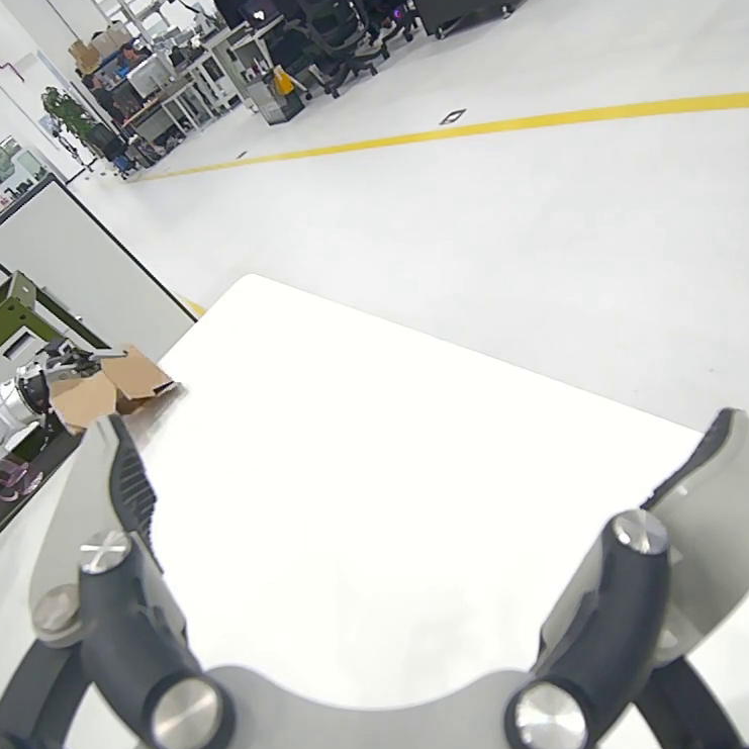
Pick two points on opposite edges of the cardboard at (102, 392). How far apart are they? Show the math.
True span ≈ 14.7 cm
Edges: (59, 417), (154, 363)
Span in the image = sqrt((154 - 59)^2 + (417 - 363)^2) = 109 px
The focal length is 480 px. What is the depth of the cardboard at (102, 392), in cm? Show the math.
Depth = focal length * true span / span in the image = 480 * 14.7 / 109 = 64.7 cm
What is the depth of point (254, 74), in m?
3.704
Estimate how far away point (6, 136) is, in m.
5.097
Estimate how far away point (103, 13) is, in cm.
499.1
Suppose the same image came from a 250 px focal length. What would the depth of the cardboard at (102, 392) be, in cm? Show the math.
Depth = focal length * true span / span in the image = 250 * 14.7 / 109 = 33.7 cm
